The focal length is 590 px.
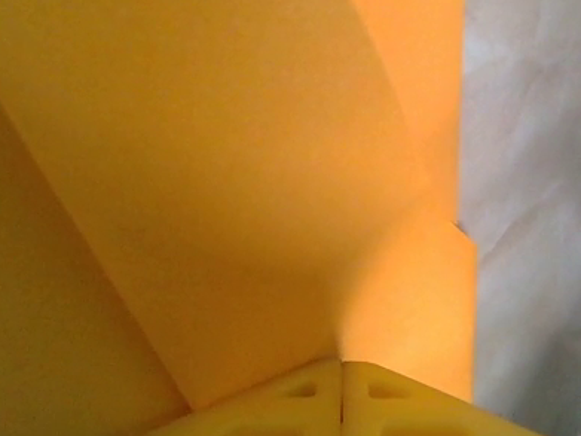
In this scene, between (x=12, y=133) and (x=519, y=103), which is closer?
(x=12, y=133)

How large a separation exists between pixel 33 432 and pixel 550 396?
0.442 ft

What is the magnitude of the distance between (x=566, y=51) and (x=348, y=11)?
0.202 feet

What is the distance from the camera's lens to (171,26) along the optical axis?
60 mm

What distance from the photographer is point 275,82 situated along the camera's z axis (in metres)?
0.069

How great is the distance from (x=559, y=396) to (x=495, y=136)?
0.093 m

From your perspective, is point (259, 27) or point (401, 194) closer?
point (259, 27)

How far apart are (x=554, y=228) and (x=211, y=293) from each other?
89 millimetres

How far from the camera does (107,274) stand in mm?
66

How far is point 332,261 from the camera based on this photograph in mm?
84

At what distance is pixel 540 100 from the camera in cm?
10.9

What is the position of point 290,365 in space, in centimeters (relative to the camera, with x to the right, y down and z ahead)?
(0.0, 2.1, 8.7)

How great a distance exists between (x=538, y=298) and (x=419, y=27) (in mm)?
79

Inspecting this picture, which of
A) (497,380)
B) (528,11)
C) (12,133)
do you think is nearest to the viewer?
(12,133)

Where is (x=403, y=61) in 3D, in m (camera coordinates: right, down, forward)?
(0.016, -0.023, 0.083)

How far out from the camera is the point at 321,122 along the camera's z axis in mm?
74

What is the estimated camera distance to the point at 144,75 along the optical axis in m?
0.060

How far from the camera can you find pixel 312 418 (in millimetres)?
74

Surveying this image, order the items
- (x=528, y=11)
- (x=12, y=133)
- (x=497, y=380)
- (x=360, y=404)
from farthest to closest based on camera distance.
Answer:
(x=497, y=380), (x=528, y=11), (x=360, y=404), (x=12, y=133)

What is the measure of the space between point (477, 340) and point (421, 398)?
4.9 cm

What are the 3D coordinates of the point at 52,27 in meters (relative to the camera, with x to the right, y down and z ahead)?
(-0.022, -0.018, 0.055)

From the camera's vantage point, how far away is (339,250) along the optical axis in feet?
0.276

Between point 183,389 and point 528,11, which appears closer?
point 183,389
